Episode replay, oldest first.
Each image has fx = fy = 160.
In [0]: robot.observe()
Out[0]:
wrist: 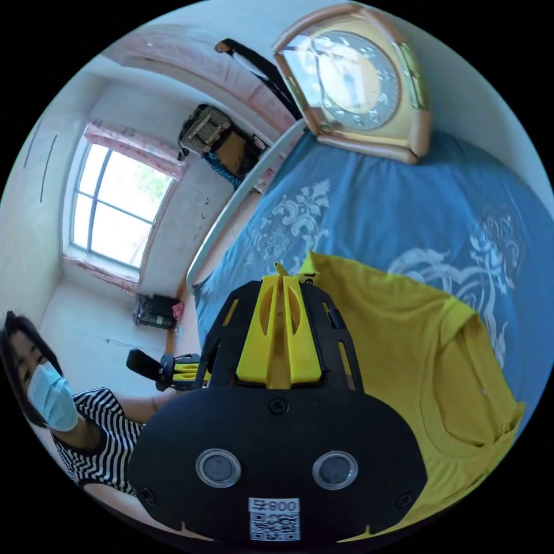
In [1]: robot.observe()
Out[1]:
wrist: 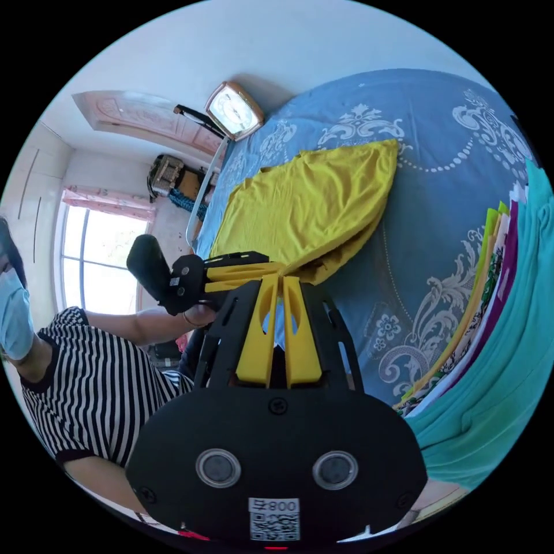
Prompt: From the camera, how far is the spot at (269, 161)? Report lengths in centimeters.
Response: approx. 68.4 cm

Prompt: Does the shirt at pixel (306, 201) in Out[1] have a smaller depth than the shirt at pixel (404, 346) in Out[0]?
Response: no

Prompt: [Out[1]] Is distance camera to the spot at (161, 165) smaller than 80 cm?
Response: no

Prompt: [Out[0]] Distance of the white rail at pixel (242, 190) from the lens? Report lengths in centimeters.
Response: approx. 62.6 cm

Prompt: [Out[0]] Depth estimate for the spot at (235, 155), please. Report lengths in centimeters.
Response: approx. 184.3 cm

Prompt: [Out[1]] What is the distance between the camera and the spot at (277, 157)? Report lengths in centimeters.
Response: approx. 63.5 cm

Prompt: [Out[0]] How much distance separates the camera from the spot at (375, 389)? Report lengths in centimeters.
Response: approx. 21.7 cm

